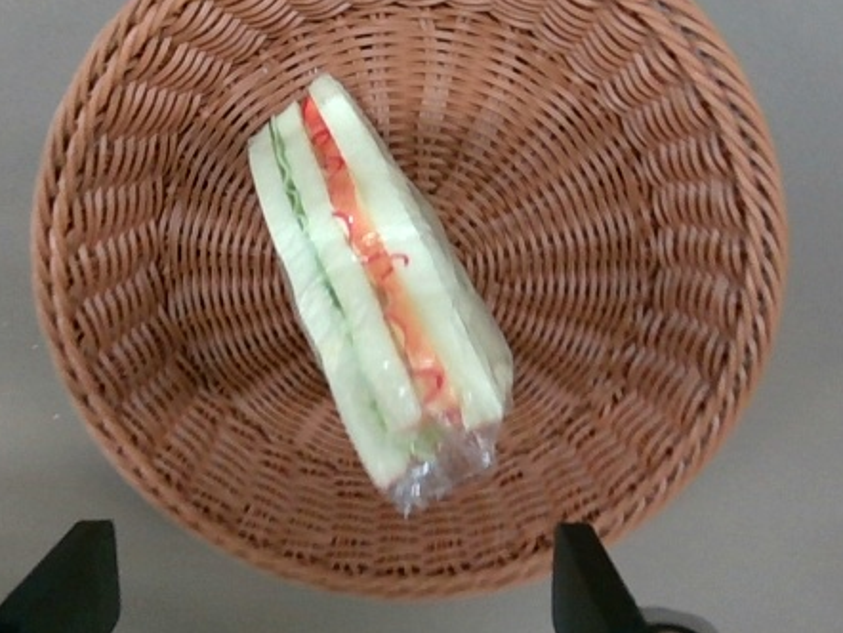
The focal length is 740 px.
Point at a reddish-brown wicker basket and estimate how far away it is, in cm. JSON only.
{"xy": [575, 122], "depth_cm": 30.6}
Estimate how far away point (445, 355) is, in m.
0.231
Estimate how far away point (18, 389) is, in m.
0.368
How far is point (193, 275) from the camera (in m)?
0.332
